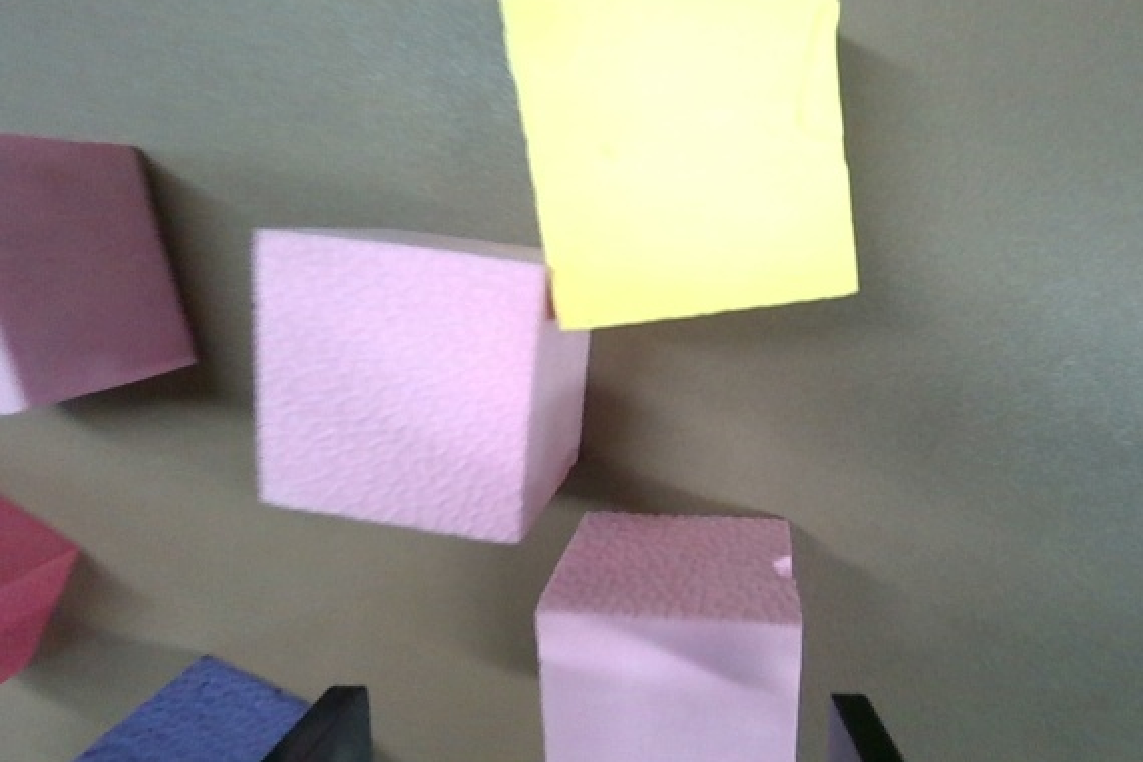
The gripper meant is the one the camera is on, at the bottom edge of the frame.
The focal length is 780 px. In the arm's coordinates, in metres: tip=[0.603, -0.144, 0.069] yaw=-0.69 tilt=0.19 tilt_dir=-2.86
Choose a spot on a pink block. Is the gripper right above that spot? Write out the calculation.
Pink block: at (670, 616)
Where the gripper would land: (609, 695)
Error right in the image ≈ 0.013 m
Error up in the image ≈ 0.020 m
Image right, in the arm's axes = (cos(yaw), sin(yaw)) = (cos(-0.69), sin(-0.69)) = (0.771, -0.637)
Image up, in the arm's axes = (-sin(yaw), cos(yaw)) = (0.637, 0.771)
Move = error right × image right + error up × image up = 0.013 × (0.771, -0.637) + 0.020 × (0.637, 0.771) = (0.023, 0.007) m
New position = tip + move = (0.603, -0.144) + (0.023, 0.007) = (0.626, -0.137) m
Distance to move = √(0.023² + 0.007²) = 0.024 m
Lined up (within 0.02 m)? 0.024 ≥ 0.02, so no
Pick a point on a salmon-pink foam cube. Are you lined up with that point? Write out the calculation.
Salmon-pink foam cube: at (37, 560)
Where the gripper would land: (609, 695)
Error right in the image ≈ -0.191 m
Error up in the image ≈ 0.008 m
Image right, in the arm's axes = (cos(yaw), sin(yaw)) = (cos(-0.69), sin(-0.69)) = (0.771, -0.637)
Image up, in the arm's axes = (-sin(yaw), cos(yaw)) = (0.637, 0.771)
Move = error right × image right + error up × image up = -0.191 × (0.771, -0.637) + 0.008 × (0.637, 0.771) = (-0.142, 0.128) m
New position = tip + move = (0.603, -0.144) + (-0.142, 0.128) = (0.461, -0.016) m
Distance to move = √((-0.142)² + 0.128²) = 0.191 m
Lined up (within 0.02 m)? 0.191 ≥ 0.02, so no
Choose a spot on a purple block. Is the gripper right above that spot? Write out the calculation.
Purple block: at (91, 315)
Where the gripper would land: (609, 695)
Error right in the image ≈ -0.135 m
Error up in the image ≈ 0.087 m
Image right, in the arm's axes = (cos(yaw), sin(yaw)) = (cos(-0.69), sin(-0.69)) = (0.771, -0.637)
Image up, in the arm's axes = (-sin(yaw), cos(yaw)) = (0.637, 0.771)
Move = error right × image right + error up × image up = -0.135 × (0.771, -0.637) + 0.087 × (0.637, 0.771) = (-0.049, 0.153) m
New position = tip + move = (0.603, -0.144) + (-0.049, 0.153) = (0.554, 0.009) m
Distance to move = √((-0.049)² + 0.153²) = 0.161 m
Lined up (within 0.02 m)? 0.161 ≥ 0.02, so no
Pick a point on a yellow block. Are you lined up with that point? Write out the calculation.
Yellow block: at (678, 95)
Where the gripper would land: (609, 695)
Error right in the image ≈ 0.017 m
Error up in the image ≈ 0.127 m
Image right, in the arm's axes = (cos(yaw), sin(yaw)) = (cos(-0.69), sin(-0.69)) = (0.771, -0.637)
Image up, in the arm's axes = (-sin(yaw), cos(yaw)) = (0.637, 0.771)
Move = error right × image right + error up × image up = 0.017 × (0.771, -0.637) + 0.127 × (0.637, 0.771) = (0.094, 0.087) m
New position = tip + move = (0.603, -0.144) + (0.094, 0.087) = (0.697, -0.057) m
Distance to move = √(0.094² + 0.087²) = 0.128 m
Lined up (within 0.02 m)? 0.128 ≥ 0.02, so no
